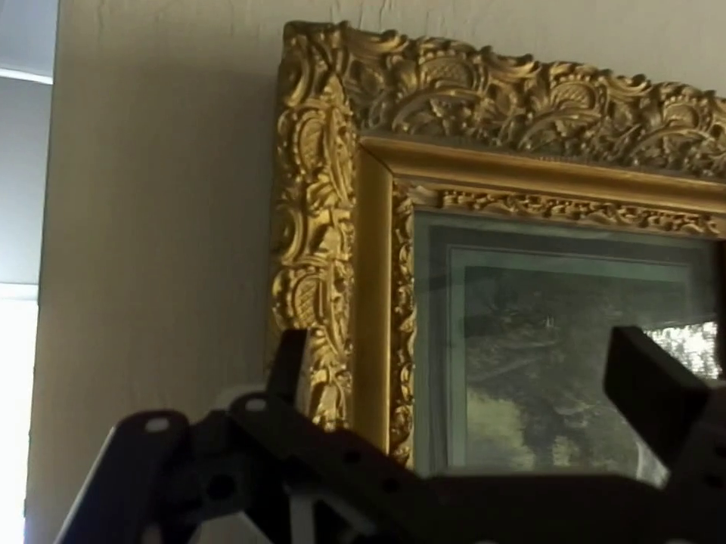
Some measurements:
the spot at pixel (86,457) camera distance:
22 centimetres
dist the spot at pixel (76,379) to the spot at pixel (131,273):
5 centimetres
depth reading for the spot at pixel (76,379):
22 centimetres
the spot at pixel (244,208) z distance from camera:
25 centimetres
